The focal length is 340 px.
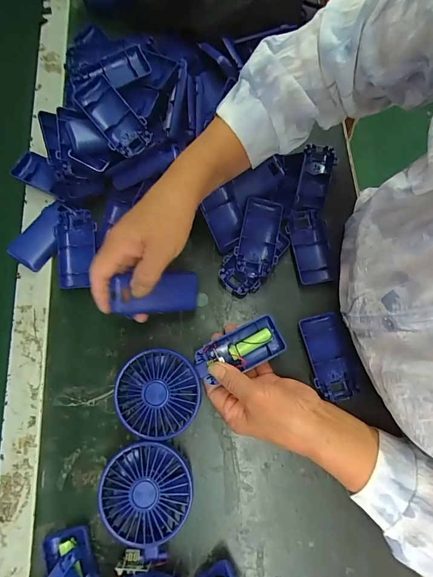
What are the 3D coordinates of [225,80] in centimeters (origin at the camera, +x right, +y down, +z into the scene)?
(1.1, -24.9, 40.7)

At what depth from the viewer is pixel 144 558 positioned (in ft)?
1.037

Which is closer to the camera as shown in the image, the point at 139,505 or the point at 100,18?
the point at 139,505

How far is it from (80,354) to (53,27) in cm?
45.9

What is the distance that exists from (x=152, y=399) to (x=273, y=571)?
210 millimetres

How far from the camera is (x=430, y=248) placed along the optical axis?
9.62 inches

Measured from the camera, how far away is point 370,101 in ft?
1.047

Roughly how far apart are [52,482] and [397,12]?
0.512 m

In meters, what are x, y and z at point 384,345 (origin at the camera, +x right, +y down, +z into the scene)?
(0.147, 0.049, 0.297)

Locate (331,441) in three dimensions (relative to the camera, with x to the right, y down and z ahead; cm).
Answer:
(9.9, 13.2, 29.4)

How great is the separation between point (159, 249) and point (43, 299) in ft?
0.605

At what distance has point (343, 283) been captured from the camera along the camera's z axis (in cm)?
38.6

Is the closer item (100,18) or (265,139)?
(265,139)

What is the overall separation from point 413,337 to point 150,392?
24.0cm

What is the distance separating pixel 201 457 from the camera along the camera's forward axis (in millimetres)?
366

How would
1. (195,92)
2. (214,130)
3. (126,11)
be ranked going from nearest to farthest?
(214,130), (195,92), (126,11)

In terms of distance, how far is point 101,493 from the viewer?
32.0 centimetres

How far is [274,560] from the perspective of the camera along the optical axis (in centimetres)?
34.0

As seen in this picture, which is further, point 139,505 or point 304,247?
point 304,247

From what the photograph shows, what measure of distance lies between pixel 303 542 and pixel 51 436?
0.933 feet

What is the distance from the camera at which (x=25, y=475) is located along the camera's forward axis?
35.1 cm

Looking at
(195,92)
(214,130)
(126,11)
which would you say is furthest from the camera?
(126,11)

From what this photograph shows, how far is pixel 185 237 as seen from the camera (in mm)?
309
